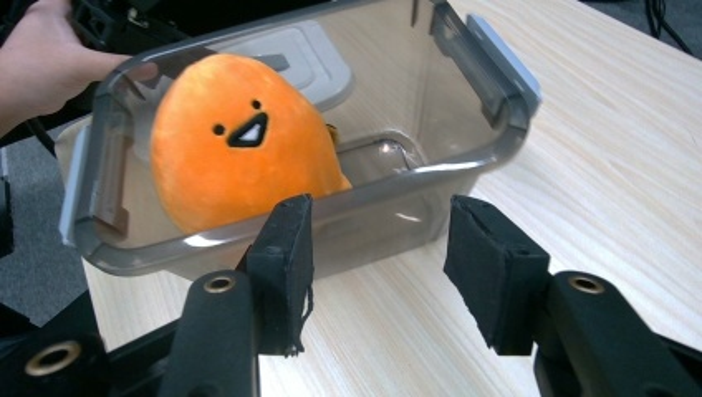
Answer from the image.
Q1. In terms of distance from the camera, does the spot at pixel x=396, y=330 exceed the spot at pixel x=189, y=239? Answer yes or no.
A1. yes

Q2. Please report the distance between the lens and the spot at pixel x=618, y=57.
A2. about 37.4 centimetres

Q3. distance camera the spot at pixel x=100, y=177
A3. about 19.7 centimetres

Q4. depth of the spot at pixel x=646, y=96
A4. about 34.3 centimetres

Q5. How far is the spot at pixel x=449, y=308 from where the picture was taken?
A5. about 26.1 centimetres

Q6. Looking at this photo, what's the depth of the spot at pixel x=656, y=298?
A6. about 25.0 centimetres

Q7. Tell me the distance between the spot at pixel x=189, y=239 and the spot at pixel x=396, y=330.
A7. about 16.0 centimetres

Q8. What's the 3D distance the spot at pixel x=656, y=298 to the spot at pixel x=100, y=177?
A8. about 36.5 centimetres

